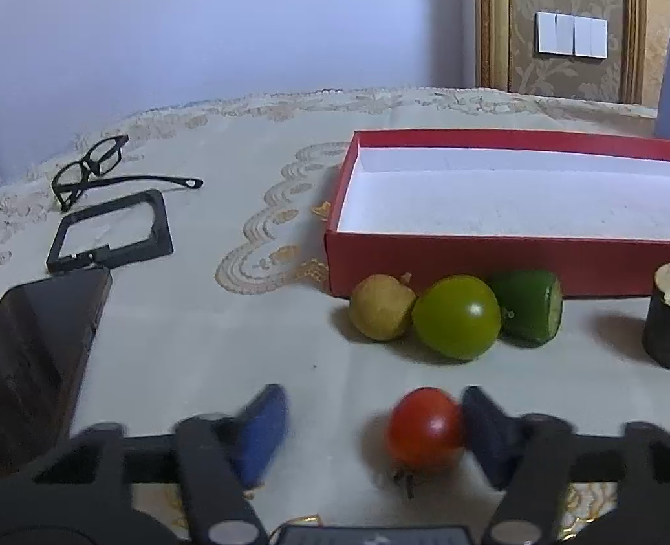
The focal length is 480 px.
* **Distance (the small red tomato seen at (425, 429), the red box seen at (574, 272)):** 12.0 cm
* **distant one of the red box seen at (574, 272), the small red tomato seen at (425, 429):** The red box
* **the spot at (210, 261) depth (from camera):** 28.3 cm
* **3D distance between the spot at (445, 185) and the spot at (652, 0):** 99.8 cm
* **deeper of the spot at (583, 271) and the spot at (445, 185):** The spot at (445, 185)
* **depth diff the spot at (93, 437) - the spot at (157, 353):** -12.4 cm
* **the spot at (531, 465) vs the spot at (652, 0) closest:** The spot at (531, 465)
